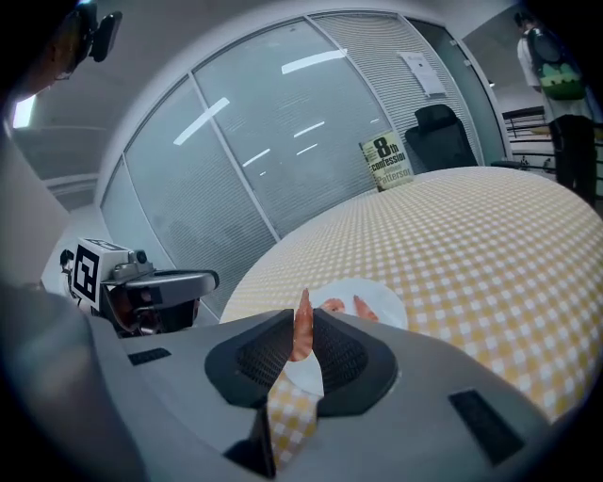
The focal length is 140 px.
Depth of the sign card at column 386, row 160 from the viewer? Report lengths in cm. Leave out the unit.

53.9

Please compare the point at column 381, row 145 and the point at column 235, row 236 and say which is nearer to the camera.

point at column 381, row 145

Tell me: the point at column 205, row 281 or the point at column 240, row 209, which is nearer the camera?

point at column 205, row 281

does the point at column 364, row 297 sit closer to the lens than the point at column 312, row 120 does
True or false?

true

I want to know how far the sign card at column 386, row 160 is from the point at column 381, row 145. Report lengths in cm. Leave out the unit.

7.2

